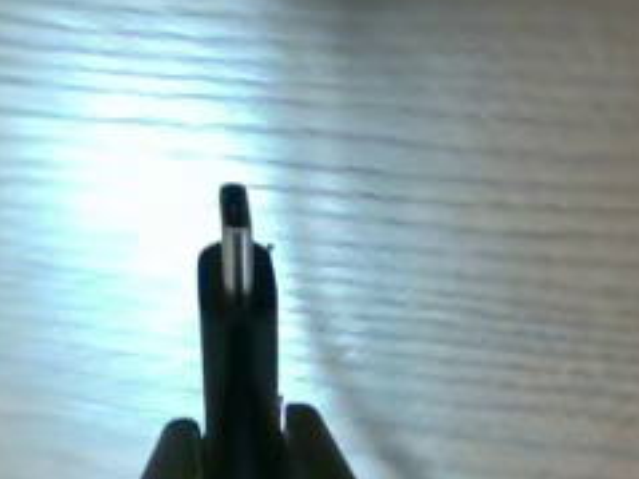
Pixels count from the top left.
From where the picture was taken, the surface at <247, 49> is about 134 millimetres away.
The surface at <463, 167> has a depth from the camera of 146 millimetres.
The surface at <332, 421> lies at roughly 178 millimetres from the camera.
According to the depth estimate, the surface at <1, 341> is 166 millimetres from the camera.
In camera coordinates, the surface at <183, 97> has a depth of 138 millimetres.
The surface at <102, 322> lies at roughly 164 millimetres from the camera.
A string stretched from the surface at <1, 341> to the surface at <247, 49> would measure 78 millimetres.
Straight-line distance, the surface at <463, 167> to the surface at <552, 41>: 25 millimetres.
